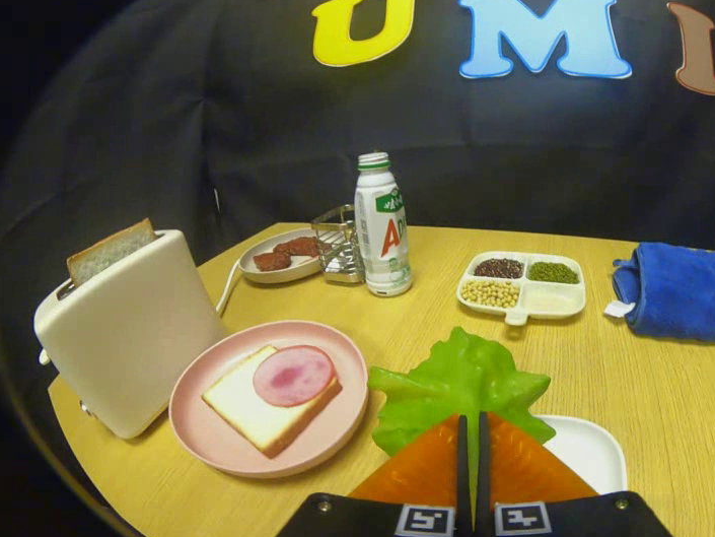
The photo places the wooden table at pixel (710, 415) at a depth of 13 centimeters.
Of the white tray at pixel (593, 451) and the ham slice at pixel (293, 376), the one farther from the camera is the ham slice.
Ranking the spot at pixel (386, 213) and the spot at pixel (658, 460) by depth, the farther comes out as the spot at pixel (386, 213).
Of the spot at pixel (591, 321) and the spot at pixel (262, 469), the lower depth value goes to the spot at pixel (262, 469).
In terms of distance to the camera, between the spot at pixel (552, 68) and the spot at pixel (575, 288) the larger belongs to the spot at pixel (552, 68).
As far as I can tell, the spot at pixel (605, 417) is 19 centimeters from the camera.
